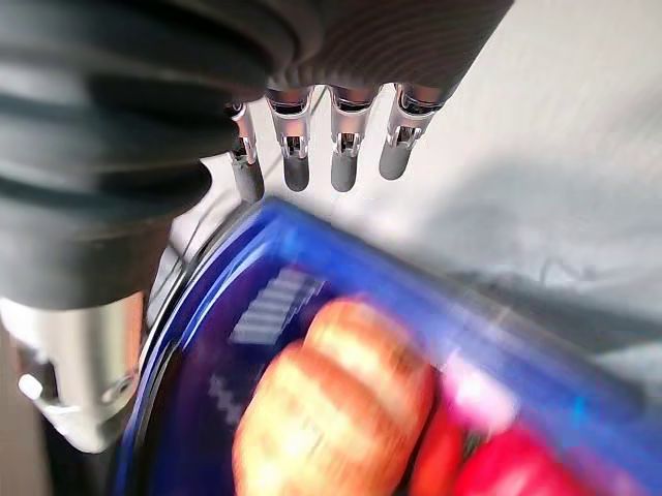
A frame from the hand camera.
Of point [355, 74] and point [402, 121], nearest the camera position is point [355, 74].
From the lens, point [120, 450] is about 290 millimeters away.
Measured point to point, point [120, 450] and point [253, 412] are 123 millimeters apart.
Looking at point [364, 345] and point [112, 148], the one further back is point [364, 345].
Seen from the camera, point [253, 412] lies at a depth of 288 millimeters.
Seen from the camera, point [516, 445] lies at a depth of 256 millimeters.
